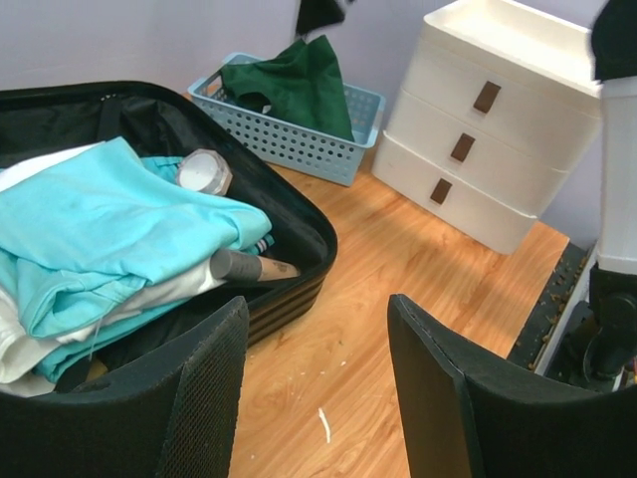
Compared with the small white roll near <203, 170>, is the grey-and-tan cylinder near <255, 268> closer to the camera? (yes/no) yes
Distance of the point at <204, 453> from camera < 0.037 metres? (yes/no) no
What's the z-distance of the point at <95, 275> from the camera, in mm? Approximately 342 millimetres.
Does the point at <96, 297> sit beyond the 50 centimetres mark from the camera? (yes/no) no
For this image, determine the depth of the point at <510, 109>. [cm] Around 55.6 centimetres.
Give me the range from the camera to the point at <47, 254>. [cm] About 36.8 centimetres from the camera.
